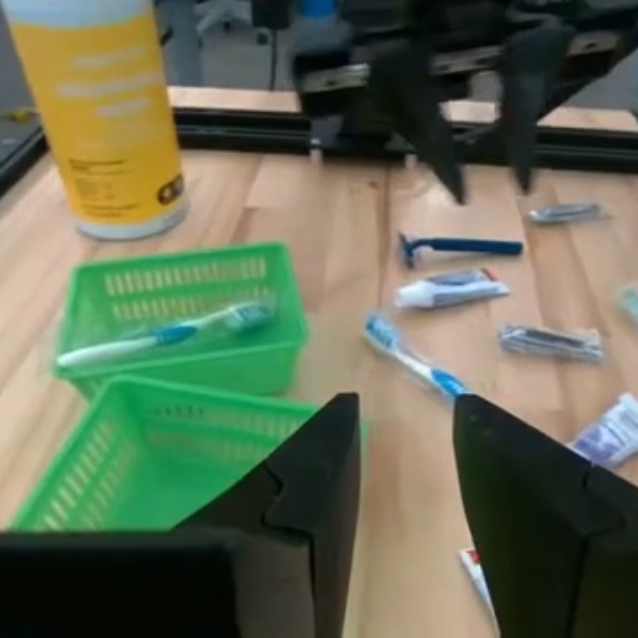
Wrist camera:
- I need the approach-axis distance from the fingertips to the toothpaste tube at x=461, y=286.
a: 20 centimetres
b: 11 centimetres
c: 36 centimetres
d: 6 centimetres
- c: 36 centimetres
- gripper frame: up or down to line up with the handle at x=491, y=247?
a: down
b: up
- a: down
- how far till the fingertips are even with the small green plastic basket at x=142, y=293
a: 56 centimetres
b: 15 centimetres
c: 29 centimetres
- c: 29 centimetres
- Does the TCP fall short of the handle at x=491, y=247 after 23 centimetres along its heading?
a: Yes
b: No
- a: Yes
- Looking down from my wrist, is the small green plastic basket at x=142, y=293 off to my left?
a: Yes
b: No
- a: Yes
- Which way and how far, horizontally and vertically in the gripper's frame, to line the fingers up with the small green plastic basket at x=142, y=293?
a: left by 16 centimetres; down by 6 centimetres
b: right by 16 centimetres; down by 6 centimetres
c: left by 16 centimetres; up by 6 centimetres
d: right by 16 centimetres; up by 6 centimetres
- a: left by 16 centimetres; down by 6 centimetres
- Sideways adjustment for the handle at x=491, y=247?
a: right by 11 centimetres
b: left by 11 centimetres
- a: right by 11 centimetres
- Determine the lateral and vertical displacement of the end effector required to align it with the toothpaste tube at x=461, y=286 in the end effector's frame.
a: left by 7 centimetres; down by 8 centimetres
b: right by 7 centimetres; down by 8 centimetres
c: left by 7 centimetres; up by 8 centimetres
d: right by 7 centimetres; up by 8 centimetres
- b: right by 7 centimetres; down by 8 centimetres
